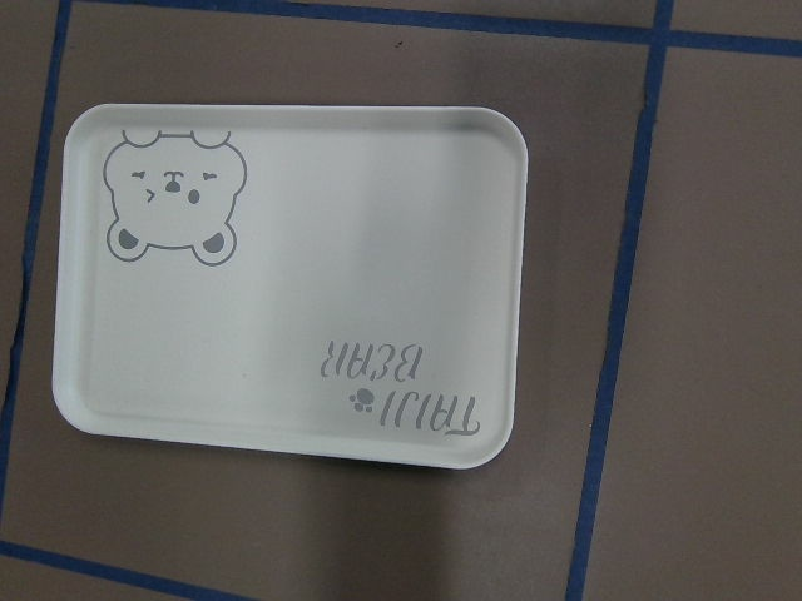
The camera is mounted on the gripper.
The estimated width of the tray is thirty-one centimetres.
The estimated depth of the tray from the camera is thirty-eight centimetres.
